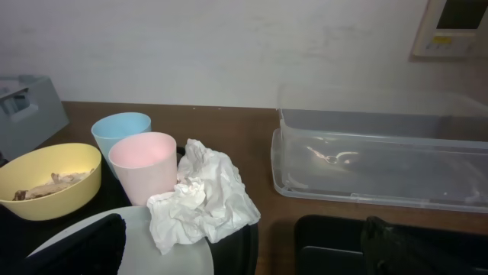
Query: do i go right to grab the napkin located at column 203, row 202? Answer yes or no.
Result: no
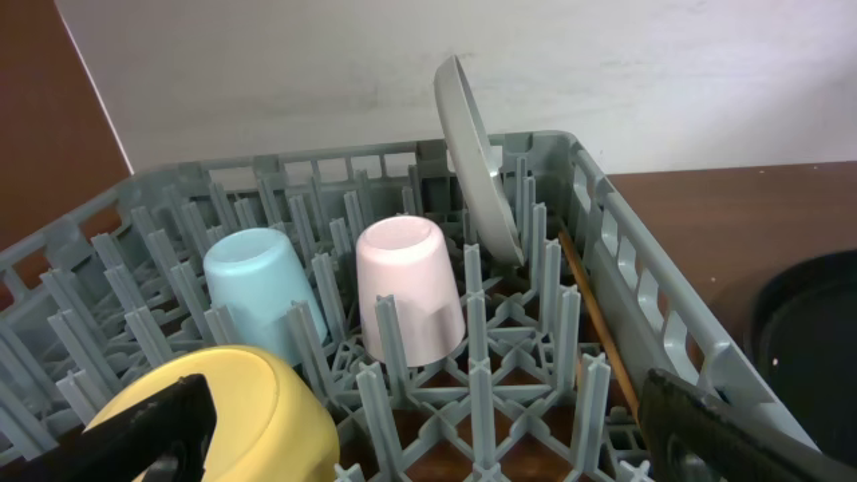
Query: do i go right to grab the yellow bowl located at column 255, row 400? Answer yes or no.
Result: no
